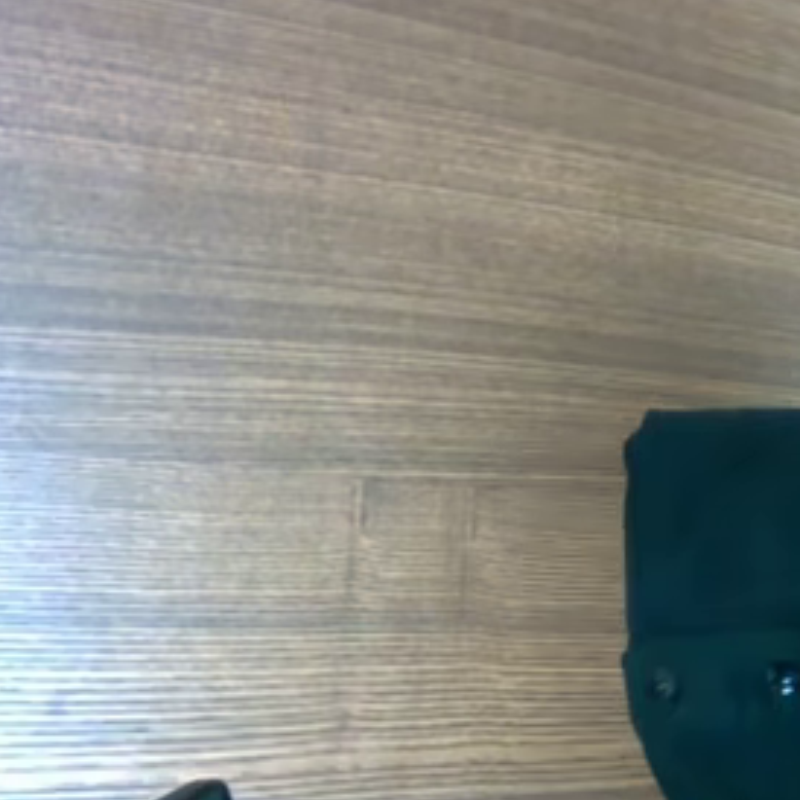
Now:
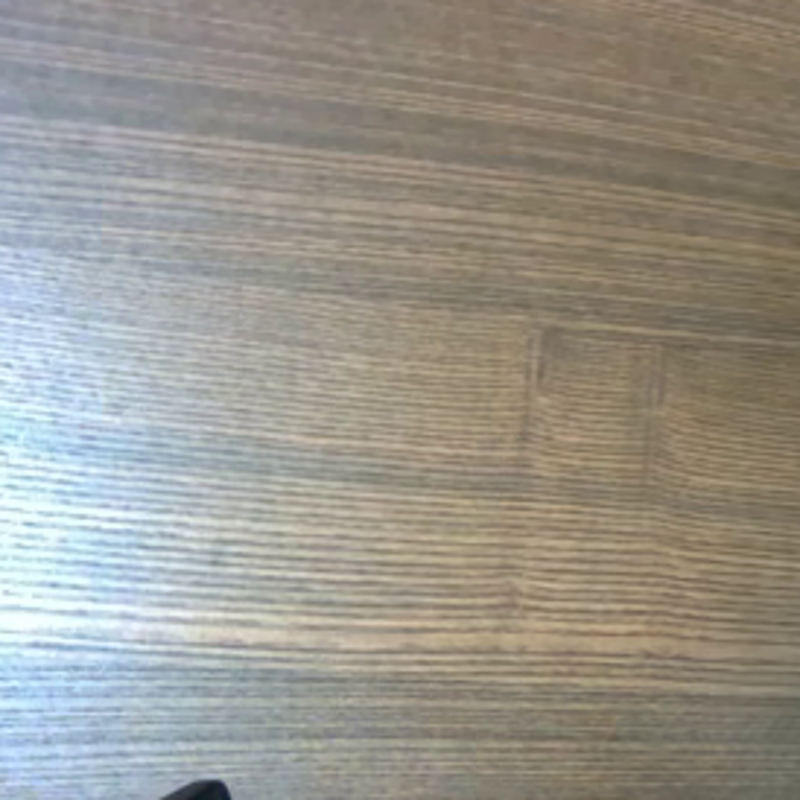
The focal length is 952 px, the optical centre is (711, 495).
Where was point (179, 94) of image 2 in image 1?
[20, 293]
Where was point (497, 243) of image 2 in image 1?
[320, 407]
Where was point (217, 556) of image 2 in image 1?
[57, 705]
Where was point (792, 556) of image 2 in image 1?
[601, 662]
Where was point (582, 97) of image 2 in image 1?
[393, 279]
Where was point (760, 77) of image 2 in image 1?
[550, 255]
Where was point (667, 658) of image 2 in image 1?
[491, 764]
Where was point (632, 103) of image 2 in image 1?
[438, 282]
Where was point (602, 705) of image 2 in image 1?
out of view
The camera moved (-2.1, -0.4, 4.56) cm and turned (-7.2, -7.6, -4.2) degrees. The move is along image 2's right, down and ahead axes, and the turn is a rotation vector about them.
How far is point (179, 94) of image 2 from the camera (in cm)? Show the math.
Match in image 1: (20, 293)
Lens distortion: too large to triangulate
Depth by eye ≈ 25.3 cm
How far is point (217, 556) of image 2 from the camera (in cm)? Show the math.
Match in image 1: (57, 705)
Lens distortion: too large to triangulate
Depth by eye ≈ 24.3 cm
